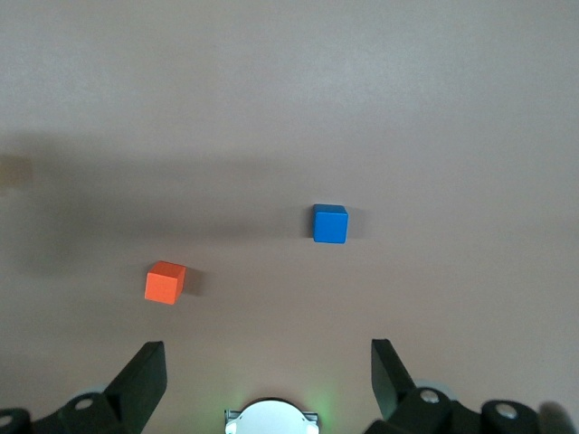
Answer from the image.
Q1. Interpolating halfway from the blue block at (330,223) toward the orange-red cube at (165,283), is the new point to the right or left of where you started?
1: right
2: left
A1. 2

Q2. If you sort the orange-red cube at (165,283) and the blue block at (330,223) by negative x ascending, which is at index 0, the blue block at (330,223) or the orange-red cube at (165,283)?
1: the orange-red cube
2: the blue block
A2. 2

